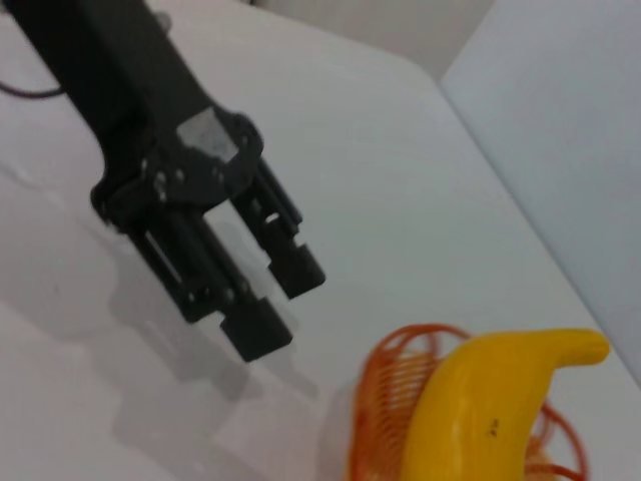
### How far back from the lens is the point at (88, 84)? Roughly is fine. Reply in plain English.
19 centimetres from the camera.

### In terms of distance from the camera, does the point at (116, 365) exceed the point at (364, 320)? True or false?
false

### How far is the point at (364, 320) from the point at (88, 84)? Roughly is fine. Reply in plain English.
Best guess: 18 centimetres.

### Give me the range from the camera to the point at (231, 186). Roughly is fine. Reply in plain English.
20 centimetres, roughly.

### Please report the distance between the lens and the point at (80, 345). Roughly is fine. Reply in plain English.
Depth: 24 centimetres.

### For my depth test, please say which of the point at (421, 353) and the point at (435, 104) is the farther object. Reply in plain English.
It would be the point at (435, 104).

